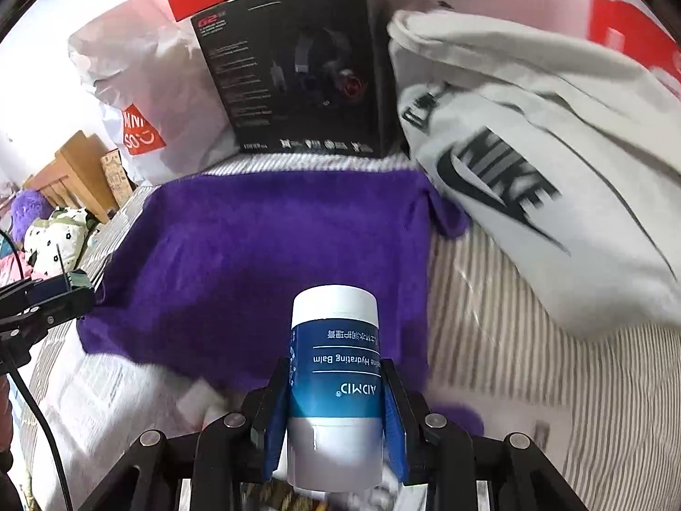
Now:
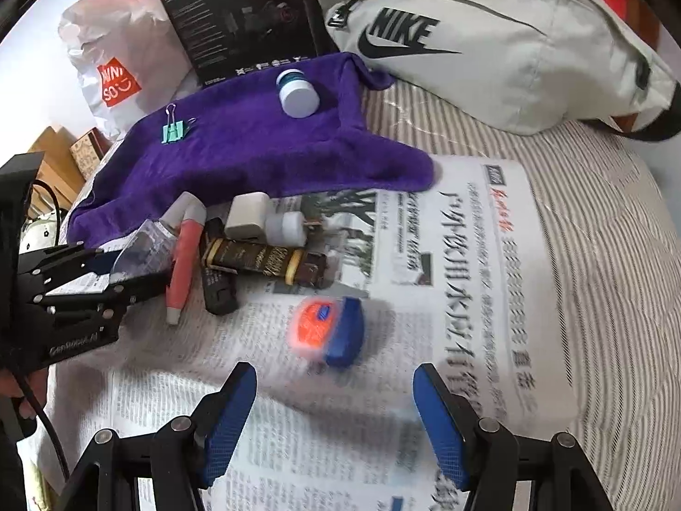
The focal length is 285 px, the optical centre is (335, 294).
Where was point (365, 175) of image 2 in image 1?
hidden
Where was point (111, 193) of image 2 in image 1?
[125, 286]
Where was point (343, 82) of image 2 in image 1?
[412, 239]
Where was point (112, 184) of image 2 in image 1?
[127, 271]
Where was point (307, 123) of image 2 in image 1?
hidden
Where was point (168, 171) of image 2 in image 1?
[186, 293]
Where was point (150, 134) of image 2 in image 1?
[172, 210]
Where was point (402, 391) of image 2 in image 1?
out of view
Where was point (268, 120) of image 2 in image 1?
[309, 263]
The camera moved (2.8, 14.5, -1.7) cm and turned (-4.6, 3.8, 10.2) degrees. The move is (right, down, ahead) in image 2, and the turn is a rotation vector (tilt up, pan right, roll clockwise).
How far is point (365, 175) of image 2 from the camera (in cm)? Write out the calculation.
Same point in image 1: hidden, so can't triangulate
Depth ≈ 18.4 cm
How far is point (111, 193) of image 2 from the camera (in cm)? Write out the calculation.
Same point in image 1: (125, 286)
Lens distortion: too large to triangulate
Depth ≈ 26.4 cm
